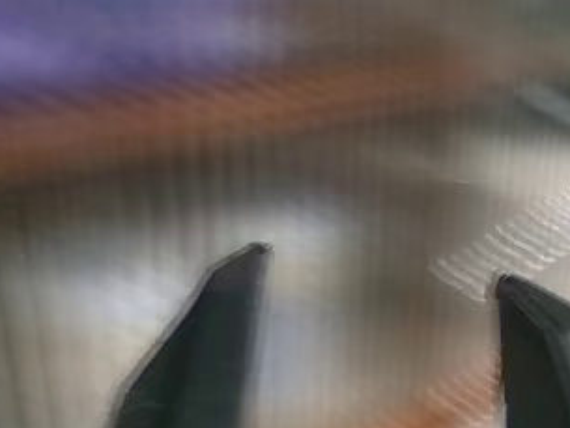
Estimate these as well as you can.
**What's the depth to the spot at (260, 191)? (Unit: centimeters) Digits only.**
20.1

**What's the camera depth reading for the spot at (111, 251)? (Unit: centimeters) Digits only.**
18.1

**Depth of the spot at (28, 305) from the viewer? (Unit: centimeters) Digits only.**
17.2

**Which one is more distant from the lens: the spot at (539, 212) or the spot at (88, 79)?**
spot at (539, 212)

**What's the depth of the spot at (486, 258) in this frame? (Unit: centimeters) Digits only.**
26.7

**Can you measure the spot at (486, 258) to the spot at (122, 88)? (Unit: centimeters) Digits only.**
15.4

